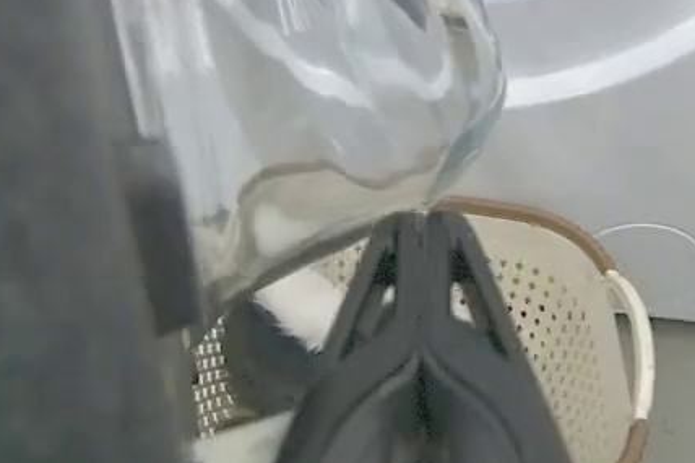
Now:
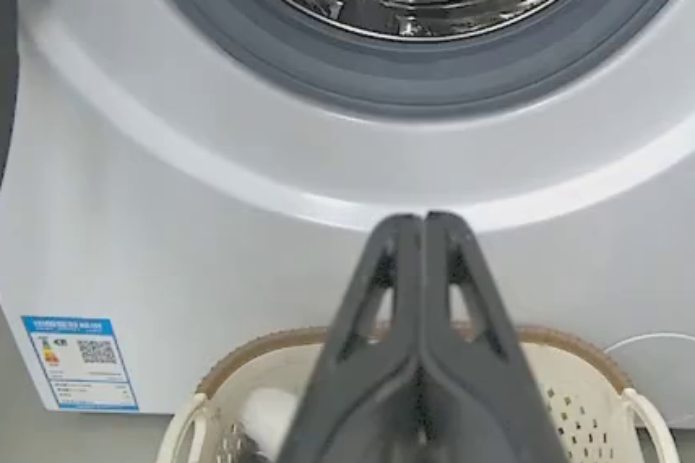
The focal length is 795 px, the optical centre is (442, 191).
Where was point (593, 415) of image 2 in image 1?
[574, 294]
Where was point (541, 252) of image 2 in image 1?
[541, 134]
